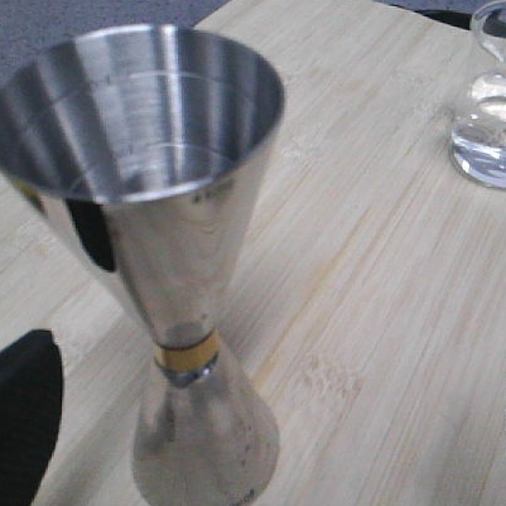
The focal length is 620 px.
the jigger in-plane TCP correction	3.0 cm to the left, 4.2 cm up.
forward distance from the jaw tips along the tool axis to the jigger	2.0 cm.
